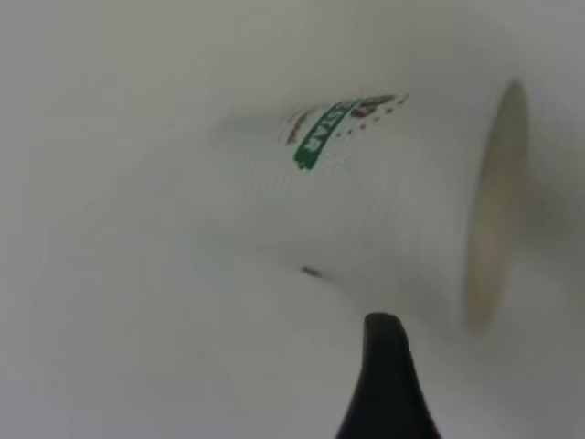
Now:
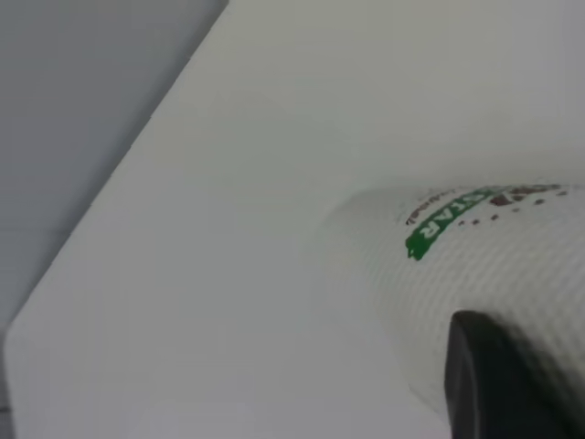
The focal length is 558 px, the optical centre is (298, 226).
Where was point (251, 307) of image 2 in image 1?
[107, 222]
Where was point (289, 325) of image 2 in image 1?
[149, 234]
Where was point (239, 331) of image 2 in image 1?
[95, 245]
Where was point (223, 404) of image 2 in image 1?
[80, 314]
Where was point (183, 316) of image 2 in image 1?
[24, 238]
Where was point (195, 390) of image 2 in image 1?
[45, 305]
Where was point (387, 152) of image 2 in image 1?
[240, 81]
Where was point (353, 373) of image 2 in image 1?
[214, 268]
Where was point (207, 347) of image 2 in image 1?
[56, 264]
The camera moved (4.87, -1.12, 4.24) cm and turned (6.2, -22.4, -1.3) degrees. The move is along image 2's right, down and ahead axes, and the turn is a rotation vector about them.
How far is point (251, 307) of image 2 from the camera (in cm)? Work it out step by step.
Same point in image 1: (107, 222)
Lens distortion: small
Without the rotation = (107, 222) rotated by (-6.2, 22.4, 1.3) degrees = (331, 280)
Disparity in x = 331 - 251 = 80 px
Pixels from centre = 331 - 298 = 33 px
Depth = (focal length * move right - pixels from centre * move ahead) / disparity = (558 * 4.87 - 33 * 4.24) / 80 = (2717.46 - 139.92) / 80 = 2577.54 / 80 = 32.2 cm
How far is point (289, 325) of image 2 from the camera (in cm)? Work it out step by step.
Same point in image 1: (149, 234)
Lens distortion: small
Without the rotation = (149, 234) rotated by (-6.2, 22.4, 1.3) degrees = (370, 294)
Disparity in x = 370 - 289 = 81 px
Pixels from centre = 370 - 298 = 72 px
Depth = (focal length * move right - pixels from centre * move ahead) / disparity = (558 * 4.87 - 72 * 4.24) / 81 = (2717.46 - 305.28) / 81 = 2412.18 / 81 = 29.8 cm
